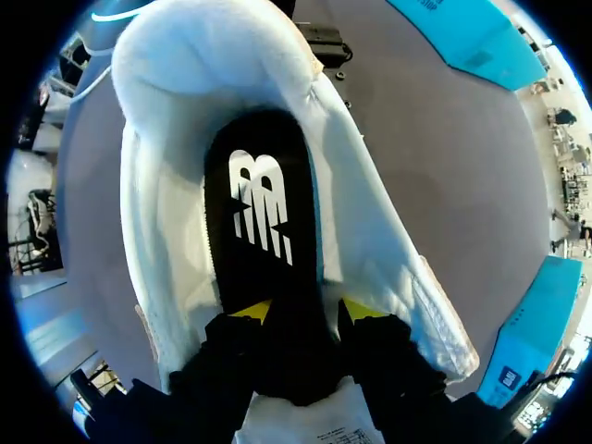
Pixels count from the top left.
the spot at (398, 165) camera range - 5.4in
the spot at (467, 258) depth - 5.9in
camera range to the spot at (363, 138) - 5.2in
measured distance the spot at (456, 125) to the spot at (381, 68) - 3.9in
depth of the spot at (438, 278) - 5.8in
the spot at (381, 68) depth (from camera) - 5.2in
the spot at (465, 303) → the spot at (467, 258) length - 2.2in
